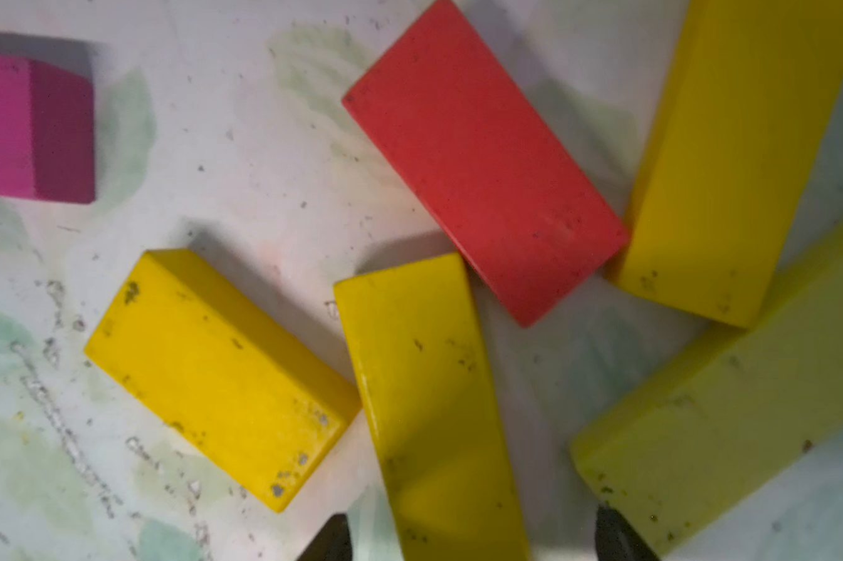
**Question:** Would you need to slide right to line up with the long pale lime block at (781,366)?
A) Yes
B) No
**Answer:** A)

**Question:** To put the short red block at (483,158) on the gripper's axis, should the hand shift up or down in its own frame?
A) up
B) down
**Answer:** A)

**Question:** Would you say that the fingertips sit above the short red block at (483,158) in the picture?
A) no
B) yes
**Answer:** A)

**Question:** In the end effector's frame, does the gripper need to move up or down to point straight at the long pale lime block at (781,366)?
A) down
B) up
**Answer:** B)

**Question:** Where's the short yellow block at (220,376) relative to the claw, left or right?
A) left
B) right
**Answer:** A)

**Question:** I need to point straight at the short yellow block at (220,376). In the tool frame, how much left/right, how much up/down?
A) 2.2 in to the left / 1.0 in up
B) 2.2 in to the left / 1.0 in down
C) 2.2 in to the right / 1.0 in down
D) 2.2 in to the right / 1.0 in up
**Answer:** A)

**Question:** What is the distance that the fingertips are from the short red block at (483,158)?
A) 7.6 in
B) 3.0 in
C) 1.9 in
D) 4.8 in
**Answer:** B)

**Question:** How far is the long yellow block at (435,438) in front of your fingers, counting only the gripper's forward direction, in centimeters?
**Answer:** 0.9 cm.

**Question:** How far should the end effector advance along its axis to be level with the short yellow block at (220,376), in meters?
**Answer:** 0.015 m.

